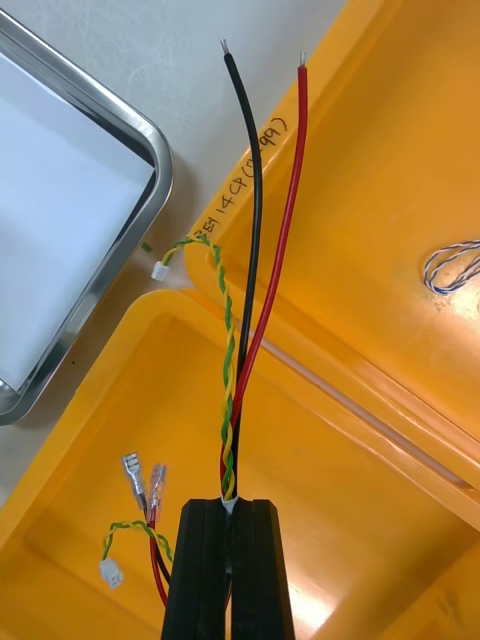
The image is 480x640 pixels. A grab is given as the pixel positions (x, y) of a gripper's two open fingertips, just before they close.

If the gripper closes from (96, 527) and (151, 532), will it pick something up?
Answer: No

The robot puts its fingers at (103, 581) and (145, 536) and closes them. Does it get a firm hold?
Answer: Yes

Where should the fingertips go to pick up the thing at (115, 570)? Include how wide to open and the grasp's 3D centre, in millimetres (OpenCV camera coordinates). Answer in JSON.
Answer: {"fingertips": [[107, 515], [132, 585]], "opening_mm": 71, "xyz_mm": [-96, 200, 337]}

